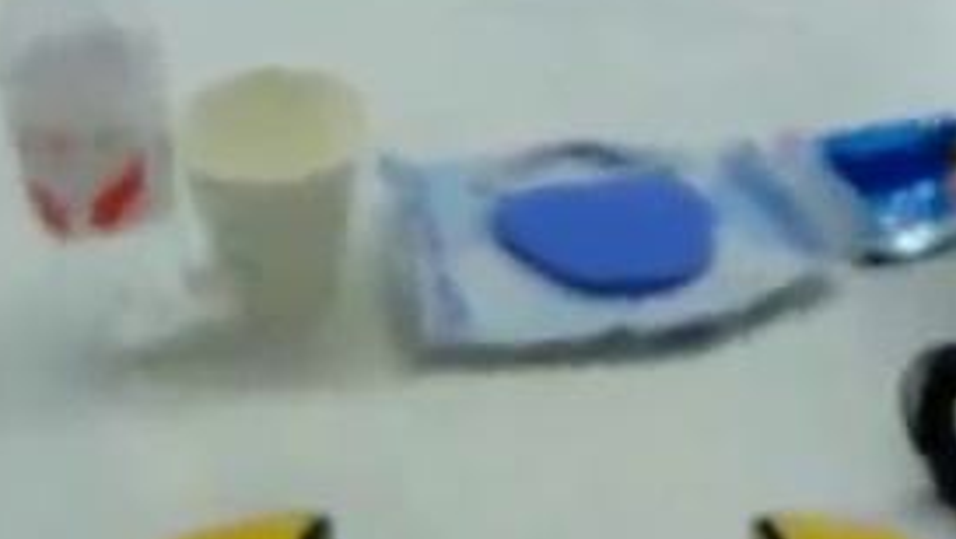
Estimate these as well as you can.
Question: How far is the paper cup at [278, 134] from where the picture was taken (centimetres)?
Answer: 24.9 cm.

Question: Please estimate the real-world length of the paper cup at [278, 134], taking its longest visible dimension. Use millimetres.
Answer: 94 mm.

